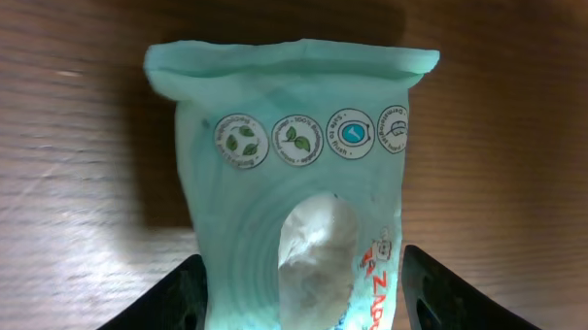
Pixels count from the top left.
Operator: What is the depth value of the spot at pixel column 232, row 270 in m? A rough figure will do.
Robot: about 0.08 meters
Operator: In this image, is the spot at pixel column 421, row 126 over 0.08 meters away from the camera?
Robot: yes
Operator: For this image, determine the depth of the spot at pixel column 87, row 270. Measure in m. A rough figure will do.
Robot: about 0.10 meters
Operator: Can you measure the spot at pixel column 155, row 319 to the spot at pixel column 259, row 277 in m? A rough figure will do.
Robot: about 0.03 meters
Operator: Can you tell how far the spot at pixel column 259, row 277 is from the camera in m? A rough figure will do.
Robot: about 0.09 meters
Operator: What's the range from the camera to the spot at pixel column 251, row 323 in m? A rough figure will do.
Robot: about 0.09 meters
